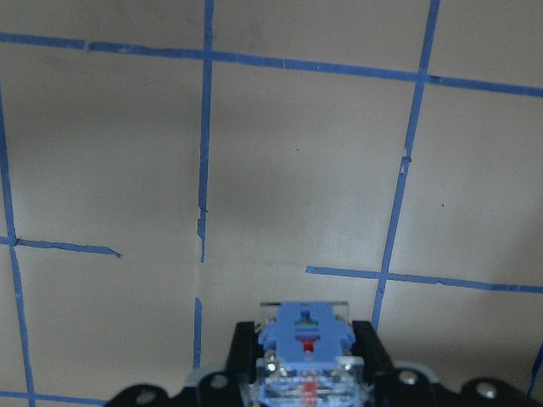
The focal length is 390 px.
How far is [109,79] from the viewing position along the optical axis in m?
0.440

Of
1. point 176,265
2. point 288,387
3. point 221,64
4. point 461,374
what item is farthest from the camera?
point 461,374

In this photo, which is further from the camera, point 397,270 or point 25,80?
point 397,270

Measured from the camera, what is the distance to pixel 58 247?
1.638ft

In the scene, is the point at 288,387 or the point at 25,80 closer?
the point at 288,387

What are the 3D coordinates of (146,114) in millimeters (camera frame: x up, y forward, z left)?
(100, 452, 150)

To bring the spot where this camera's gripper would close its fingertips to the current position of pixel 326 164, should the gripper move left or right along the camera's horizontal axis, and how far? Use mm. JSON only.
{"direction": "right", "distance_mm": 49}

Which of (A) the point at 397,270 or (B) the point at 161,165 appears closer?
(B) the point at 161,165

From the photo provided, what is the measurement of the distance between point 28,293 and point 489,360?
2.102ft

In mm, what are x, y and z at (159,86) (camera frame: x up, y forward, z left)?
(130, 443, 132)

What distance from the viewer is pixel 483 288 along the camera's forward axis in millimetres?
519

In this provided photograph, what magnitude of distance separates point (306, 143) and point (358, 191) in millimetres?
87

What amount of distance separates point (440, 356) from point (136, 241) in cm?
44.5

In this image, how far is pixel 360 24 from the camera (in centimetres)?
42.5

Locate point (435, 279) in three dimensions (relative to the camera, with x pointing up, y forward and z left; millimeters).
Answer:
(-103, 515, -210)

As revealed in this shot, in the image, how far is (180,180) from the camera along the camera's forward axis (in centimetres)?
47.4

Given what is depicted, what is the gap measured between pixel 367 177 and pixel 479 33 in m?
0.198

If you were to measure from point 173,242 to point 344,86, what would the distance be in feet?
0.923

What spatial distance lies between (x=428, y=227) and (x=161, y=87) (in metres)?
0.364

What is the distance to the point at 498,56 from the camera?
17.13 inches

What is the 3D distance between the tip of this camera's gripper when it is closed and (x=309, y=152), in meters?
0.329

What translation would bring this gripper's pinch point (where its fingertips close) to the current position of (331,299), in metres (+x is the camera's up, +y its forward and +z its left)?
(-0.072, 0.363, -0.063)

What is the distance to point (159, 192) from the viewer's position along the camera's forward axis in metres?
0.479

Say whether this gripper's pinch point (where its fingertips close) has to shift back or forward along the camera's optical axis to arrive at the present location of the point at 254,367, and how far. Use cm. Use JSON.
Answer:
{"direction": "back", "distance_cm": 2.6}

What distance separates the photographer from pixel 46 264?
506mm

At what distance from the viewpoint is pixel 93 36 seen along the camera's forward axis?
42.7cm

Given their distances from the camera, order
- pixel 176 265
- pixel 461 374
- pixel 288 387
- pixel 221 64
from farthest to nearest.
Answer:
1. pixel 461 374
2. pixel 176 265
3. pixel 221 64
4. pixel 288 387
